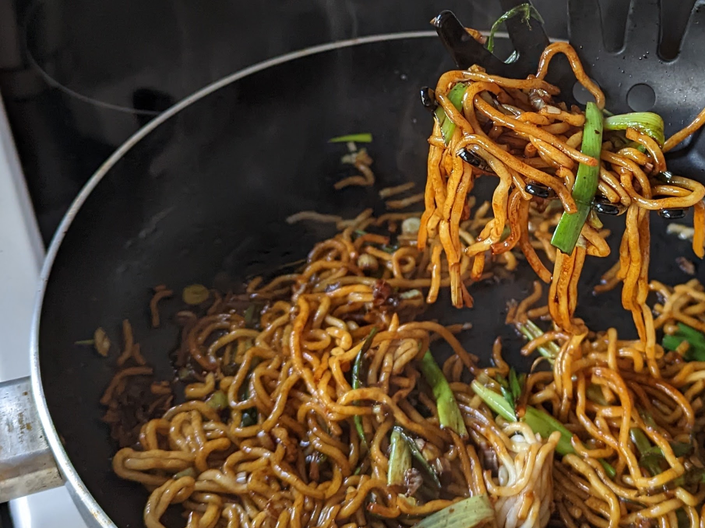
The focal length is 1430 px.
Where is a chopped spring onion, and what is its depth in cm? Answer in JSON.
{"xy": [582, 183], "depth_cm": 41.8}
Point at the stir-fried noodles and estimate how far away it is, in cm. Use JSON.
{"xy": [493, 451], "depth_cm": 46.7}
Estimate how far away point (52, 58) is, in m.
0.525
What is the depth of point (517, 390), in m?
0.478
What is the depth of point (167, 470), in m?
0.435
